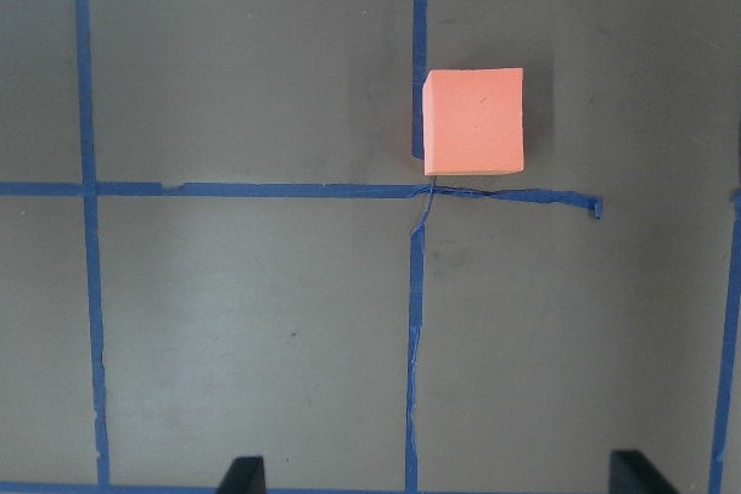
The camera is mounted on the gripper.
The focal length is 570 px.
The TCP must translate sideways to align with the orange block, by 3.5 cm right.
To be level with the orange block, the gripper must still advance 20.5 cm.
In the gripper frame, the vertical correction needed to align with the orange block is 13.3 cm up.
